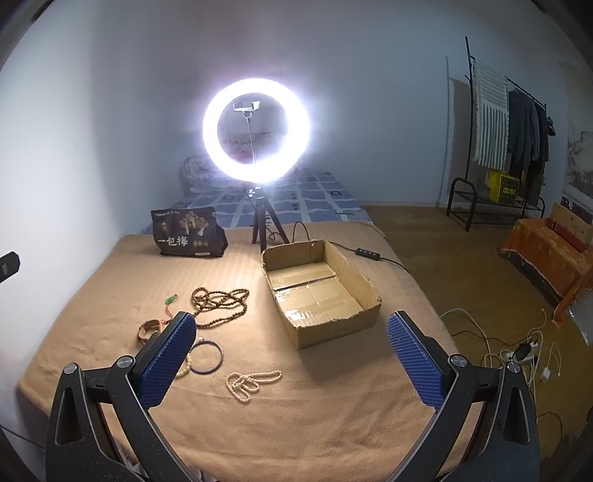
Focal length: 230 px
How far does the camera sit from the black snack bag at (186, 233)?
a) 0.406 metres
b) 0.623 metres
b
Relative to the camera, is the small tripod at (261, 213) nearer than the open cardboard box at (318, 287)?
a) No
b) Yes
a
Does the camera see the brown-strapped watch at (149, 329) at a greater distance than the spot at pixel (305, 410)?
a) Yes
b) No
a
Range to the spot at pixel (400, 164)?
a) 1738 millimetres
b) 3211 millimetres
a
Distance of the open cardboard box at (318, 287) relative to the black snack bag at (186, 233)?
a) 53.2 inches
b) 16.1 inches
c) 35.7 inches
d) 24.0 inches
b
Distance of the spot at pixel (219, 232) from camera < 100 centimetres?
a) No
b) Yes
b
